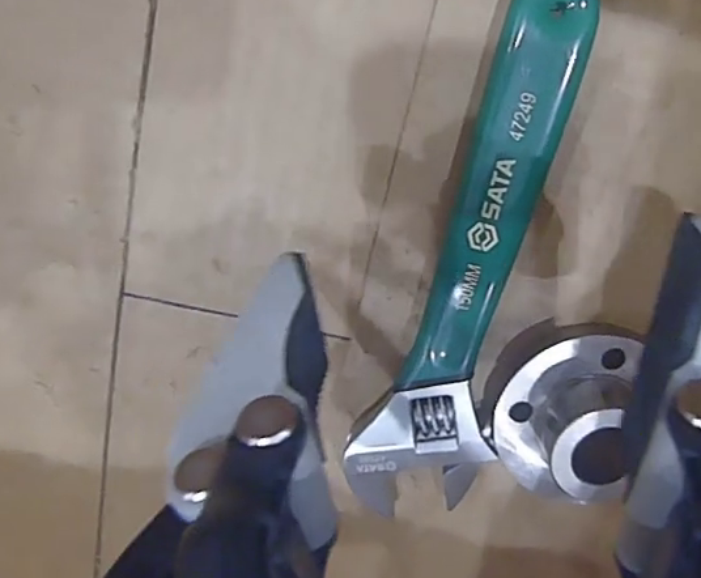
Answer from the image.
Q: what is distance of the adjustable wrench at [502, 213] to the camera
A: 151 millimetres, roughly.
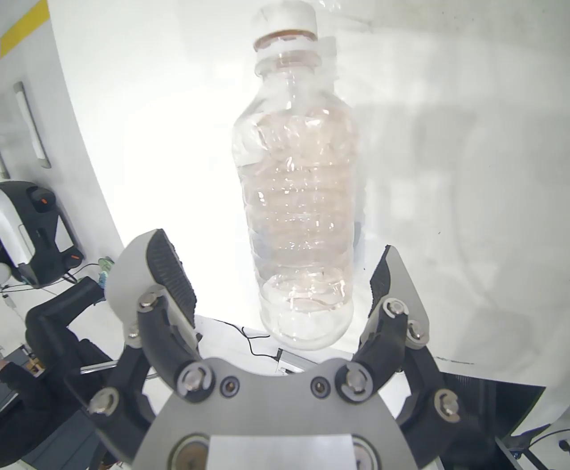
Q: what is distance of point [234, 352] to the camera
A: 1404 millimetres, roughly.
